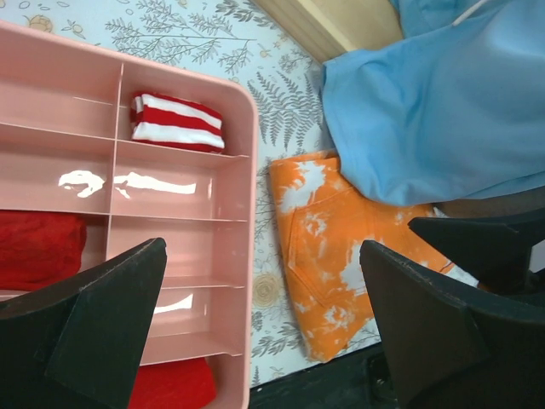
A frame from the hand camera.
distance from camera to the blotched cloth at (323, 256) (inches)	16
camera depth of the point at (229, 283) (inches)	13
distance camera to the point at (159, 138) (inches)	11
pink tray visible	yes
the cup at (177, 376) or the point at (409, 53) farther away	not visible
